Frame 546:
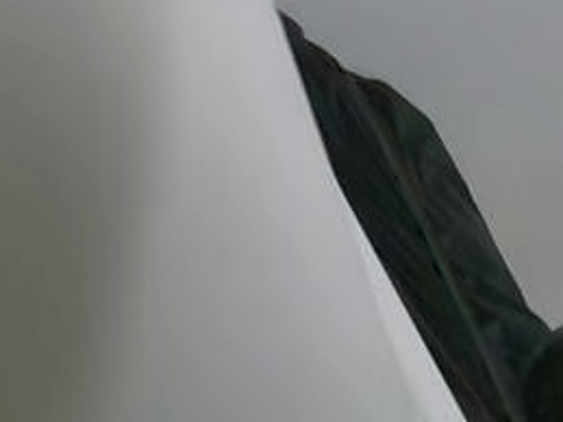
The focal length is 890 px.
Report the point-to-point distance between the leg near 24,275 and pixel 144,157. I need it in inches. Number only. 0.5
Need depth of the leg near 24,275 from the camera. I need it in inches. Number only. 2.7
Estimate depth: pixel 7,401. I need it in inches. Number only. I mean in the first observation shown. 2.6
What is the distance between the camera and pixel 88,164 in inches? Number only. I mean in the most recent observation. 2.8
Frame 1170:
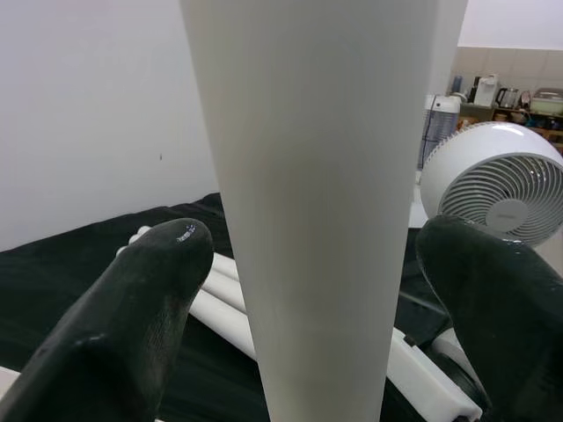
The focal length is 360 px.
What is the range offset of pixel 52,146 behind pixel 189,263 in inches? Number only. 16.8
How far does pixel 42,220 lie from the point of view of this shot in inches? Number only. 20.4
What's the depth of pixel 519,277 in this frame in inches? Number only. 2.7
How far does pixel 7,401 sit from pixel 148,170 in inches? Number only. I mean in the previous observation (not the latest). 0.9
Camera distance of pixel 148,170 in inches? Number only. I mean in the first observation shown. 2.9
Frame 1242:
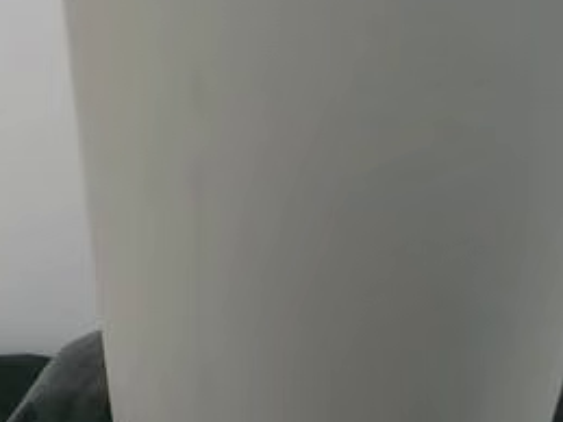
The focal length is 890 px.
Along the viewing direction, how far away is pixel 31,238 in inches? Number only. 20.1
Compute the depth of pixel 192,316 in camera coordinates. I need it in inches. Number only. 2.1
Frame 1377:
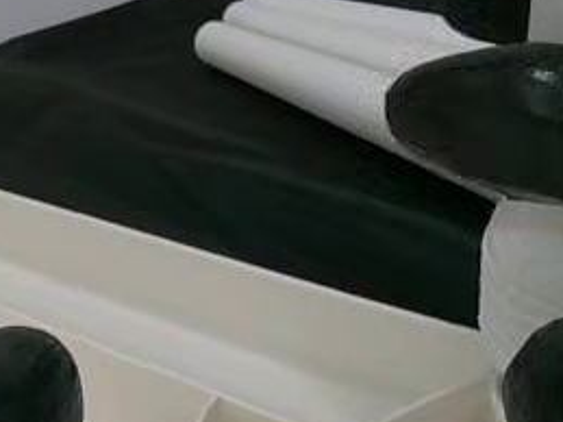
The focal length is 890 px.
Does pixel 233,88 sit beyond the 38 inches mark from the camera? no
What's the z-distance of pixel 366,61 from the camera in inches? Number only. 17.8
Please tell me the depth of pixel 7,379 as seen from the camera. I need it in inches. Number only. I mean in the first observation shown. 2.6
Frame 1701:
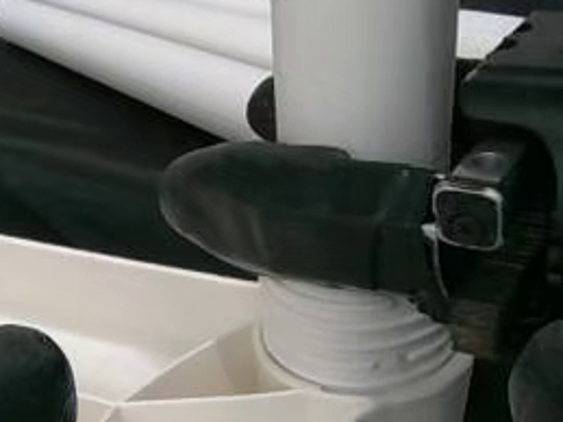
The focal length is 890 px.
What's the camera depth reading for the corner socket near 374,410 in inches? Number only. 7.3
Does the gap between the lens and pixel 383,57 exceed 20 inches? no
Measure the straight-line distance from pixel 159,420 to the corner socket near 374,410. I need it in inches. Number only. 1.8
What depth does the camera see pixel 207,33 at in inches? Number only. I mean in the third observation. 2.1
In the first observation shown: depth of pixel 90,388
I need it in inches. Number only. 2.7
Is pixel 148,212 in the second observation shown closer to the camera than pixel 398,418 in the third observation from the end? no
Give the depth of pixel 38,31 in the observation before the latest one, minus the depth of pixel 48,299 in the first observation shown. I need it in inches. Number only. 20.3
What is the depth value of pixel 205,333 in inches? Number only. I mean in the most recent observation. 8.8
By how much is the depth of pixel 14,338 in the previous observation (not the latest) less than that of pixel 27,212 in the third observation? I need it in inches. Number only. 16.2
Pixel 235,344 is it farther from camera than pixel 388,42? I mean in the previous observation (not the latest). no
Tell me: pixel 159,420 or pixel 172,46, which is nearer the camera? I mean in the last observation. pixel 159,420
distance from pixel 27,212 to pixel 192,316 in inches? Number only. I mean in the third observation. 18.6
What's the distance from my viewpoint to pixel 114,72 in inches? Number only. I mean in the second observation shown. 22.0
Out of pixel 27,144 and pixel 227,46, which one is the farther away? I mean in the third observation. pixel 27,144
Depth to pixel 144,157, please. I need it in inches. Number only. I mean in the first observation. 2.9
